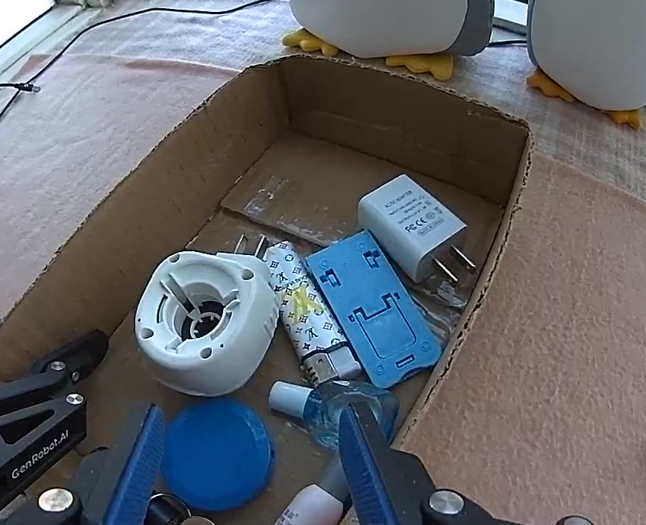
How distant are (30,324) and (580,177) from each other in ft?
1.102

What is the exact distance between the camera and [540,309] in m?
0.225

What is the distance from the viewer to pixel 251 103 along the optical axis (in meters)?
0.271

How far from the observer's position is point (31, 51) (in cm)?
47.2

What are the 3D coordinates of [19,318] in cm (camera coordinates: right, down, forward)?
(-14.0, 2.5, 17.9)

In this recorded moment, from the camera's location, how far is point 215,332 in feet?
0.578

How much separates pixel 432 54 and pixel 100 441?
14.33 inches

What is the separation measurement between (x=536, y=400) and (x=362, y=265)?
11.0 centimetres

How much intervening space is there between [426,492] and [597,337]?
183mm

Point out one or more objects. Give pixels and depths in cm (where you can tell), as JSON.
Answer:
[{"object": "cardboard box", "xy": [511, 192]}, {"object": "blue lid", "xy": [218, 459], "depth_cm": 17.3}]

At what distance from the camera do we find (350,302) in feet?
0.721

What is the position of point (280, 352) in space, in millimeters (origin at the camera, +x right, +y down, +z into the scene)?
(-20, 43, 218)

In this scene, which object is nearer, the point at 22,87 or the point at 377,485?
the point at 377,485

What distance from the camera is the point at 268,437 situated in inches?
7.11

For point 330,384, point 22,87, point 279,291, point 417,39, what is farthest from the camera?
point 22,87

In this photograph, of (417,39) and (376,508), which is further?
(417,39)

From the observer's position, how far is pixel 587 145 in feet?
0.970

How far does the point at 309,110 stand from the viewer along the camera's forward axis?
0.953 ft
